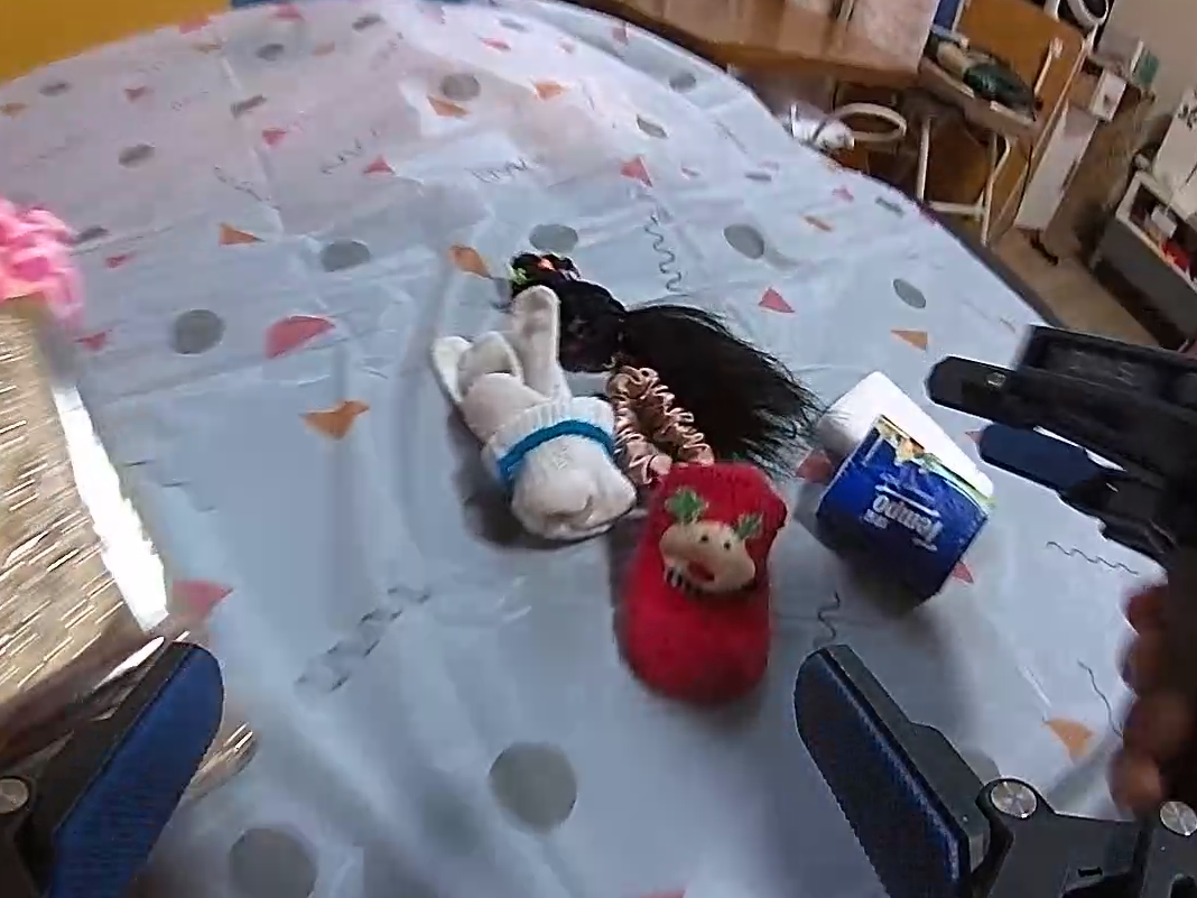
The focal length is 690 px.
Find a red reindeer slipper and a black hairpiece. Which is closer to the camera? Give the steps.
Red reindeer slipper: pixel (696, 585), depth ≈ 25.6 cm
Black hairpiece: pixel (747, 404), depth ≈ 31.3 cm
Compare the depths: 25.6 < 31.3
Answer: red reindeer slipper
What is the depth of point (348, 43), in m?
0.528
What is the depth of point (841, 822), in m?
0.206
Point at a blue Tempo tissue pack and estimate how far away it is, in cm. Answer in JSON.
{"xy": [896, 510], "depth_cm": 27.1}
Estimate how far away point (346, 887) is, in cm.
18.1
